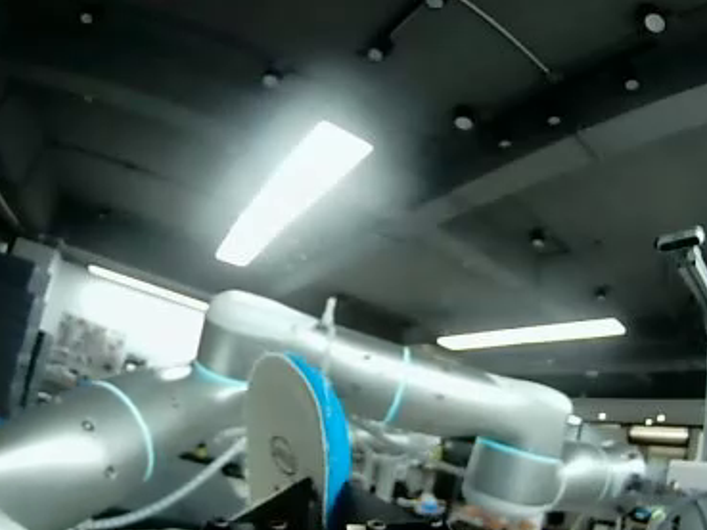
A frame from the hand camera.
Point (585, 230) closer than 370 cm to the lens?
yes
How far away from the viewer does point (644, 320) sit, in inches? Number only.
144.0
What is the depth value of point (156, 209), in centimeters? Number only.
380.8
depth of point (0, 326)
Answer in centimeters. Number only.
123.5
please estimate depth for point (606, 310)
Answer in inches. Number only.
146.5
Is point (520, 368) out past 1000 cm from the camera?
no
